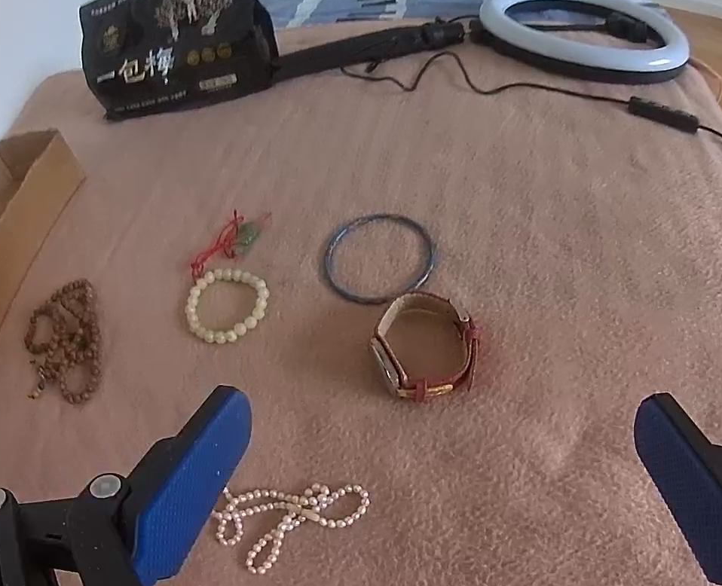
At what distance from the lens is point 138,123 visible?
0.471 meters

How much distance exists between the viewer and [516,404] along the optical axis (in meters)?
0.227

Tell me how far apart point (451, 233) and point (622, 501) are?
194 millimetres

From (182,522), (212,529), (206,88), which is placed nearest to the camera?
(182,522)

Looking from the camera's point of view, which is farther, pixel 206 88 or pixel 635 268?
pixel 206 88

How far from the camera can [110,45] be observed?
1.395ft

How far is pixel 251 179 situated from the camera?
0.367 meters

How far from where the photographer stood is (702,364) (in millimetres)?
210

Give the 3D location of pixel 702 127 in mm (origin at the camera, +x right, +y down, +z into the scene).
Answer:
(303, -147, 313)

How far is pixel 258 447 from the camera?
0.241 meters

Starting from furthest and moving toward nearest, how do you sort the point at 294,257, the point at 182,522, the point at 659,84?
the point at 659,84
the point at 294,257
the point at 182,522

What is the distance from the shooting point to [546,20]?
0.466 meters

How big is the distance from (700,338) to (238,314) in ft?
0.940

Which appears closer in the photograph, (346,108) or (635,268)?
(635,268)

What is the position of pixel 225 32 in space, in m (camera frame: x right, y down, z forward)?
(-0.150, -0.261, 0.409)

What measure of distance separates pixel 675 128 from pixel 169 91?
522mm

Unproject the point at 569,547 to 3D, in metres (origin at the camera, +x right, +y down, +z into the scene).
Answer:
(0.092, 0.123, 0.178)

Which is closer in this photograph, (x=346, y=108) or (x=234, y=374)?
(x=234, y=374)

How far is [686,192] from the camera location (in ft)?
0.914

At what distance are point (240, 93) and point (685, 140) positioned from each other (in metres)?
0.445

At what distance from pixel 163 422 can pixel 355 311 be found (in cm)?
13.8

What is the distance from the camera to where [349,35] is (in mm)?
485

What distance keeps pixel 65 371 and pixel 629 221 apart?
1.371ft
